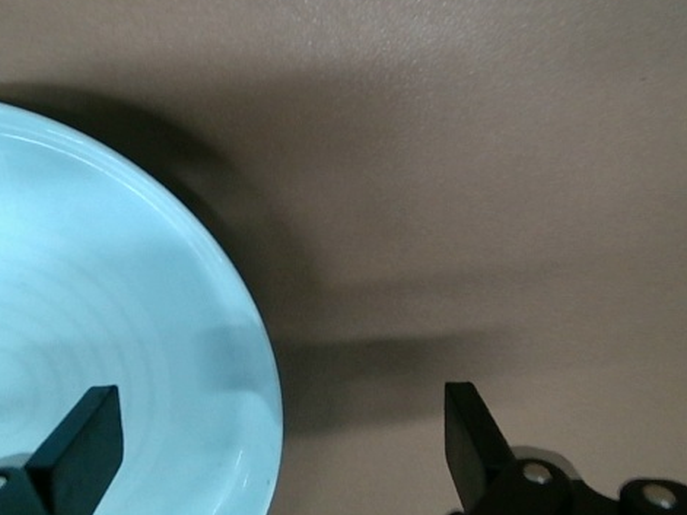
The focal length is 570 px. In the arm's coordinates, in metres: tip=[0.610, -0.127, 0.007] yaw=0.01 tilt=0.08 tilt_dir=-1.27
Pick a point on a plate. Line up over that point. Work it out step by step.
Plate: at (29, 272)
Going straight down, the gripper lands at: (283, 392)
Gap right in the picture ≈ -0.074 m
Gap up in the picture ≈ 0.035 m
Picture right, in the arm's axes = (cos(yaw), sin(yaw)) = (cos(0.01), sin(0.01)) = (1.000, 0.010)
Picture up, in the arm's axes = (-sin(yaw), cos(yaw)) = (-0.010, 1.000)
Move = gap right × picture right + gap up × picture up = -0.074 × (1.000, 0.010) + 0.035 × (-0.010, 1.000) = (-0.074, 0.034) m
Target = tip + move = (0.610, -0.127) + (-0.074, 0.034) = (0.536, -0.093) m
Distance to move = √((-0.074)² + 0.034²) = 0.081 m
Lined up before the move (within 0.02 m)? 0.081 ≥ 0.02, so no
